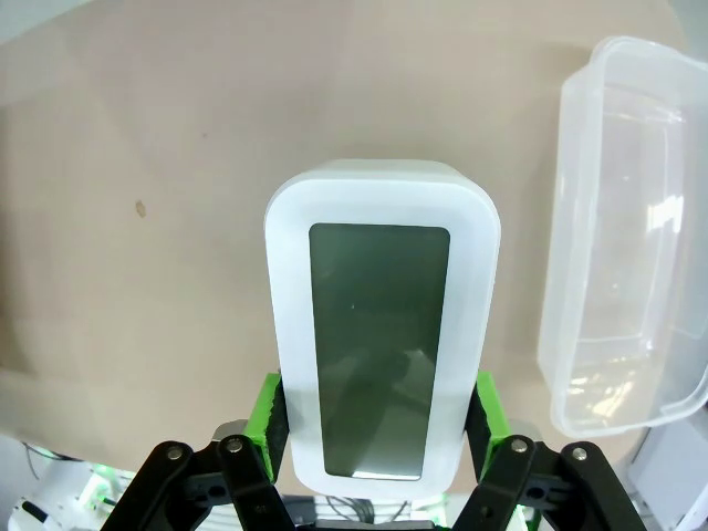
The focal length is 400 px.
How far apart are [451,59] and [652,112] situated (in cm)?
22.3

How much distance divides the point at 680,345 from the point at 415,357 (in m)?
0.408

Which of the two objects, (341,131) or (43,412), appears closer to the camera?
(341,131)

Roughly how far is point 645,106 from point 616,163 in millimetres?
76

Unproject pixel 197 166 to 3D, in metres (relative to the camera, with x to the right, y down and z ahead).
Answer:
(-0.144, -0.099, 0.340)

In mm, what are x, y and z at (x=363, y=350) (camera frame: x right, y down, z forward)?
(3, 23, 119)

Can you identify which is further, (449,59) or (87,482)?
(87,482)

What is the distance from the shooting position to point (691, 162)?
0.313 metres

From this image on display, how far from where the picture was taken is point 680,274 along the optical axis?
0.344 metres

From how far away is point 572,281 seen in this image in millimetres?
275

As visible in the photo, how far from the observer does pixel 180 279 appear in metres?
0.372

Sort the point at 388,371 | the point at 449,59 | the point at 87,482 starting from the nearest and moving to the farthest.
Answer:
1. the point at 388,371
2. the point at 449,59
3. the point at 87,482

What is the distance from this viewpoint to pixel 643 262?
34.9 cm

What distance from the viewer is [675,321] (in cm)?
34.7

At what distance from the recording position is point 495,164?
33.3cm

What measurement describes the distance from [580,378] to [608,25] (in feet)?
1.251

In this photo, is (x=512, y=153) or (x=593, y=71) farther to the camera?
(x=512, y=153)

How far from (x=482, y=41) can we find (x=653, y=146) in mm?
208

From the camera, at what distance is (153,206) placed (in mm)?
351

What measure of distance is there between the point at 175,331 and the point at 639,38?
0.582 m

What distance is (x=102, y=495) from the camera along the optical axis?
61.6cm

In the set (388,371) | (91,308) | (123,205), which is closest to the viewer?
(388,371)

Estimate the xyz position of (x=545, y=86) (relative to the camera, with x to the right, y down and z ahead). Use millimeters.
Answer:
(176, -172, 310)
